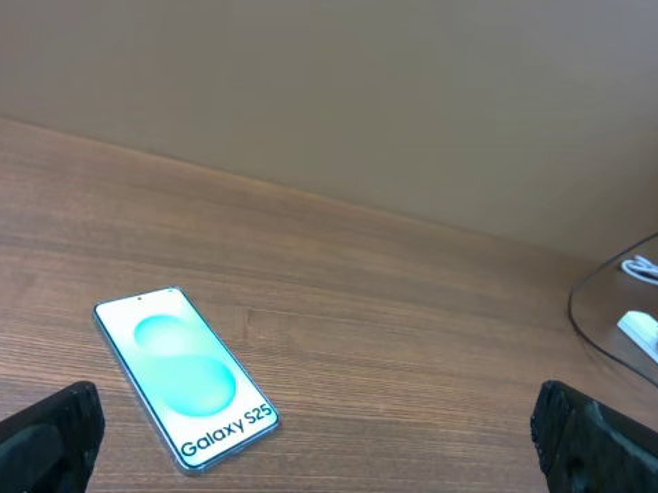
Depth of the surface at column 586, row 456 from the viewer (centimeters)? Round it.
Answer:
Around 8 centimeters
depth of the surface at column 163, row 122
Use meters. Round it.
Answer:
Around 0.56 meters
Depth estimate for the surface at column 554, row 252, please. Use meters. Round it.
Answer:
Around 0.79 meters
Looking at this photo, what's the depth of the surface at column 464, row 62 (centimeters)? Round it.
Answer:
Around 58 centimeters
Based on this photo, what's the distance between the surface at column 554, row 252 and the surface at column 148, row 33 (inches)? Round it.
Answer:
Around 28 inches
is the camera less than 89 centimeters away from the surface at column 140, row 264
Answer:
Yes
